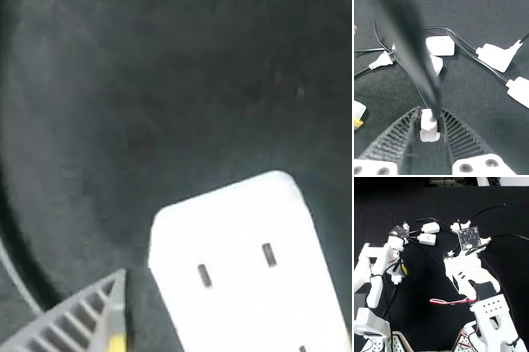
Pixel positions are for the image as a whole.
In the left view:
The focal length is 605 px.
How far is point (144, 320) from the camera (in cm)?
13.4
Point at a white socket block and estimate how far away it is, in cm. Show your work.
Location: (255, 311)
Edge pixels: (182, 345), (335, 292)
Size in pixels = sqrt((335 - 182)**2 + (345 - 292)**2) = 162 px
True size ~ 3.1 cm
Distance from the camera = focal length * true size / size in pixels = 605 * 3.1 / 162 = 11.6 cm
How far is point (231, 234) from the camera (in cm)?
11.4
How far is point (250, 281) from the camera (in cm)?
11.5
